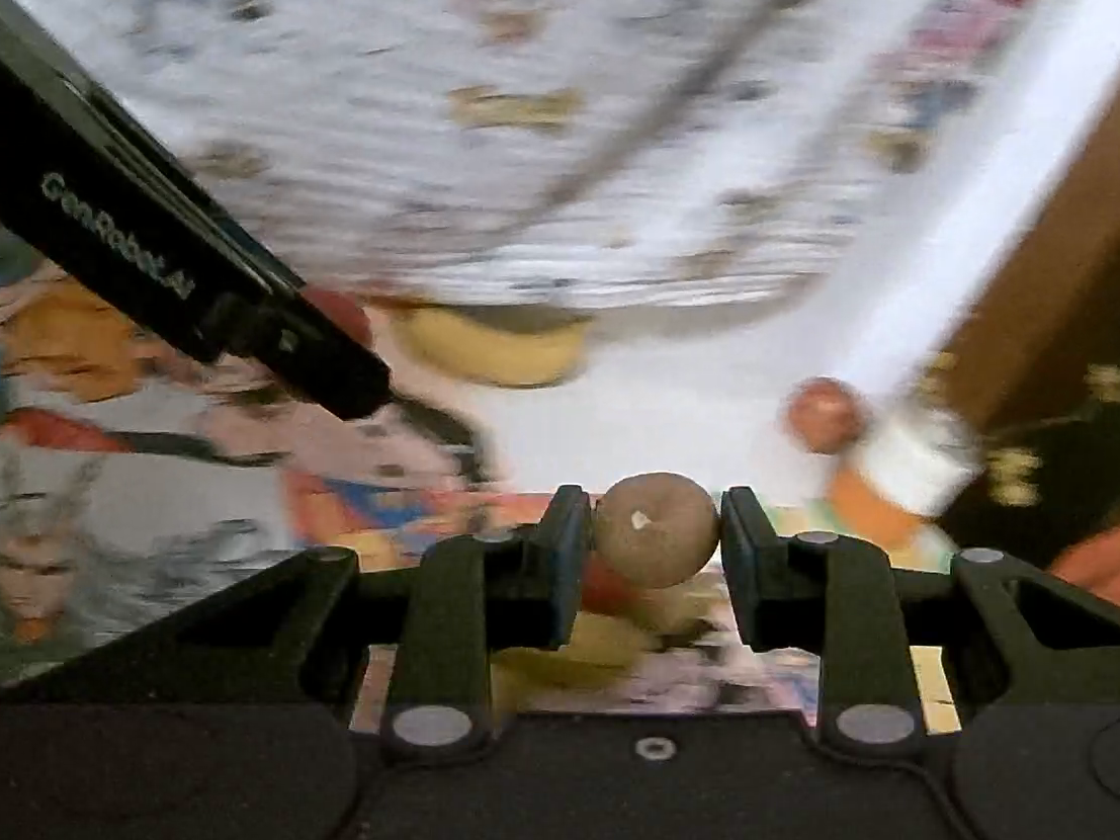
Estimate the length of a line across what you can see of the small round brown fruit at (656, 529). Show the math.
Real size ≈ 2.4 cm
Edges: (656, 473), (656, 588)
Size in the image = 588 - 473 = 115 px
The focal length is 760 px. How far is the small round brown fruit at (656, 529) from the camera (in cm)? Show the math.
Depth = focal length · real size / size in the image = 760 · 2.4 / 115 = 15.9 cm
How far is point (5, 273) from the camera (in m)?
0.264
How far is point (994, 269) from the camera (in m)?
0.602
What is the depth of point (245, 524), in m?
0.261
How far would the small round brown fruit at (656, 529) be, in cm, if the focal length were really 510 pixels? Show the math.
Depth = focal length · real size / size in the image = 510 · 2.4 / 115 = 10.6 cm
